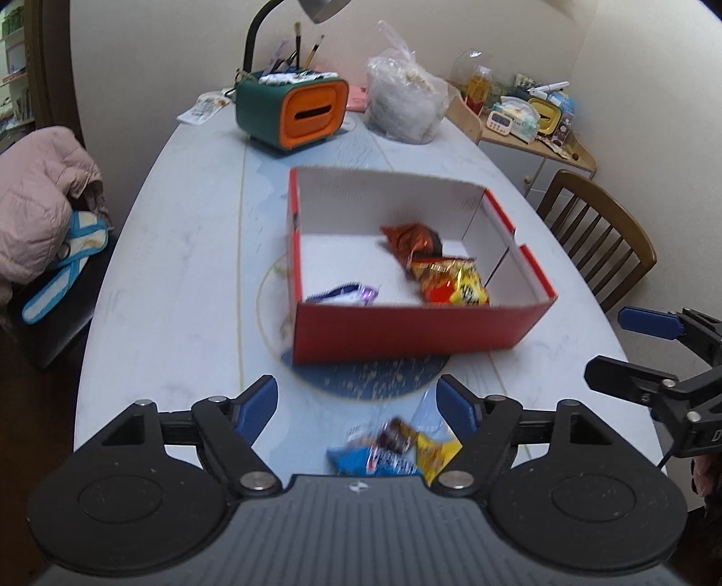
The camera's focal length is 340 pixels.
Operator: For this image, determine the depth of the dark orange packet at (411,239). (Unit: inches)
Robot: Its depth is about 17.0 inches.
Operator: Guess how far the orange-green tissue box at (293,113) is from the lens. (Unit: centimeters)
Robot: Somewhere near 53.6 centimeters.
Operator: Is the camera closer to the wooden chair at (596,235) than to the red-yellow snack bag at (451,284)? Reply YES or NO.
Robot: NO
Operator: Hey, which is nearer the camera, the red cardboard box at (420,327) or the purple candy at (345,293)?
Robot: Going with the red cardboard box.
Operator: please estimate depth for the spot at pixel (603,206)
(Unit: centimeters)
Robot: The spot at pixel (603,206) sits about 84.9 centimeters away.
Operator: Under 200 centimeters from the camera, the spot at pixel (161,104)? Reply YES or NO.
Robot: YES
